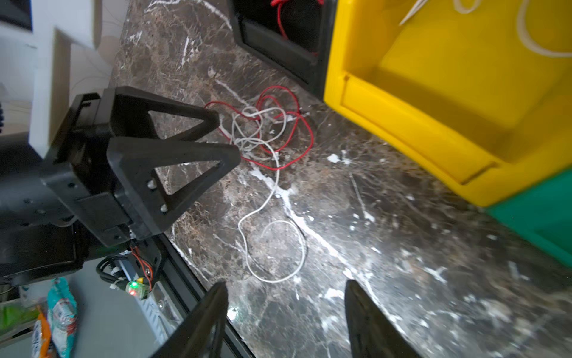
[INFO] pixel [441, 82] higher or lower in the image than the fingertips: higher
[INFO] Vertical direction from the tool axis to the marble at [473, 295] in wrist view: down
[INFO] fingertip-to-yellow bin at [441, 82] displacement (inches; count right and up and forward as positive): 4, 3, 4
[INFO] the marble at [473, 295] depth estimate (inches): 5
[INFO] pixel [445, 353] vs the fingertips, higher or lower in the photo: lower
